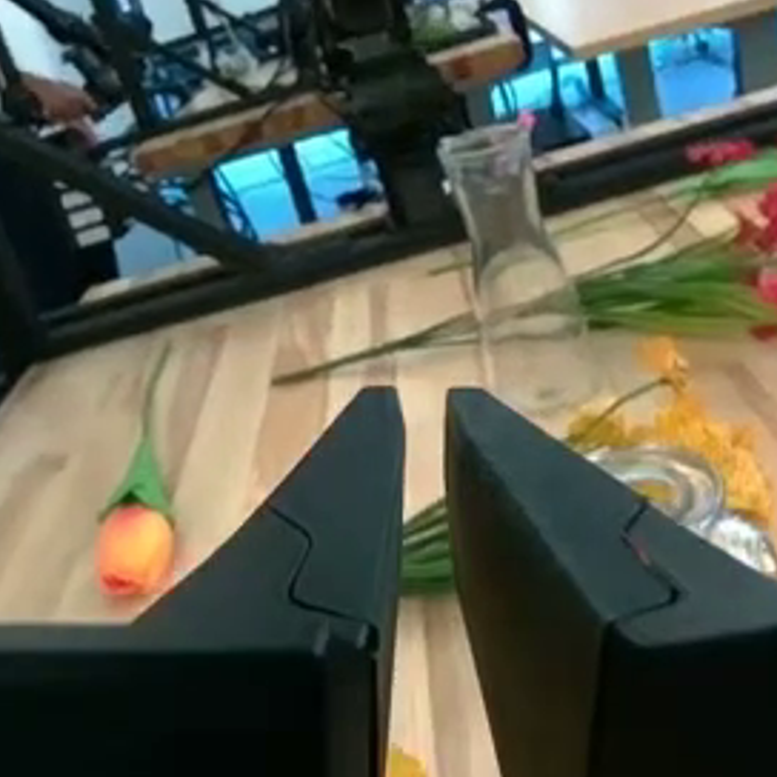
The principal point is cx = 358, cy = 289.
<question>Can you work out the 3D position of the orange flower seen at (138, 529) relative to the camera? Please use x right, y down, z forward and give the numbers in centimetres.</question>
<answer>-10.1, 11.9, 44.1</answer>
